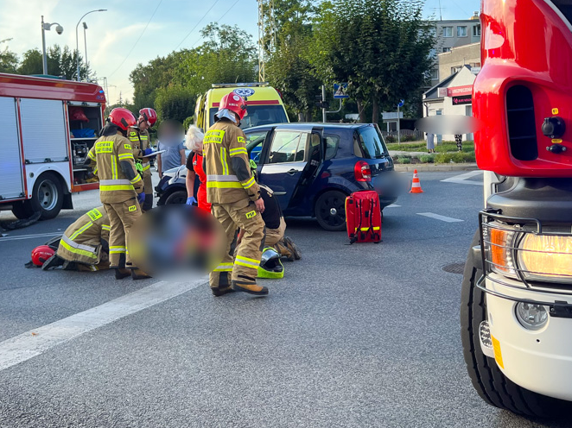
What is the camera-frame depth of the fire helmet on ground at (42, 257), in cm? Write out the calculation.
Edge pixels: (32, 262), (49, 246)
Real size across the line of sight ≈ 29.4 cm
Size in pixels = √((49 - 32)² + (262 - 246)²) = 23 px
Focal length ≈ 670 px
Distance = focal length · real size / size in pixels = 670 · 29.4 / 23 = 856.4 cm
